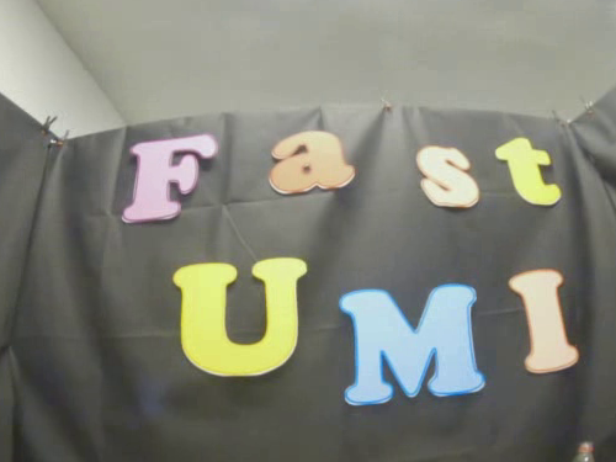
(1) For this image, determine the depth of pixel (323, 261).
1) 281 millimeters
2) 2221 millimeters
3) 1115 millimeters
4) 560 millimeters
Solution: 3) 1115 millimeters
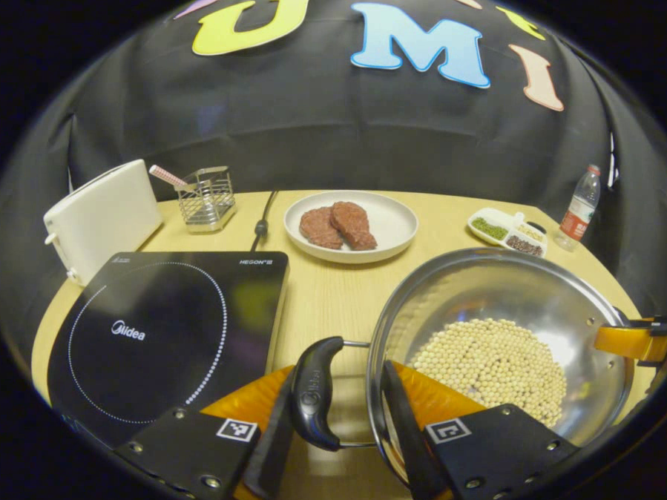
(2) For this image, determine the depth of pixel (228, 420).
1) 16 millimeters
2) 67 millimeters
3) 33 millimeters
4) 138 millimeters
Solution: 2) 67 millimeters
